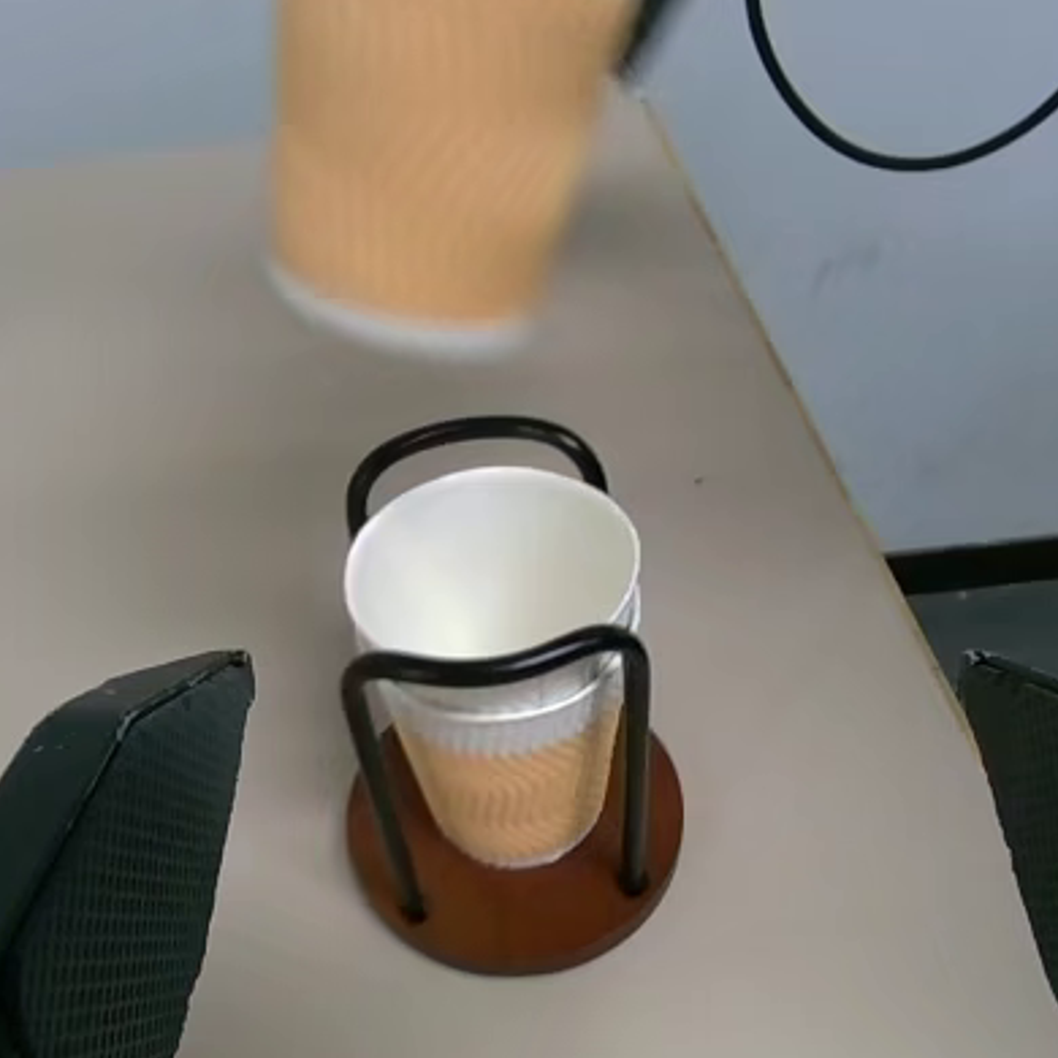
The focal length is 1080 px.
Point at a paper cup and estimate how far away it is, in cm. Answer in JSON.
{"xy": [443, 74], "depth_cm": 19.0}
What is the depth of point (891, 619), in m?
0.378
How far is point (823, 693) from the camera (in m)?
0.360
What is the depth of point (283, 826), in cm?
33.9
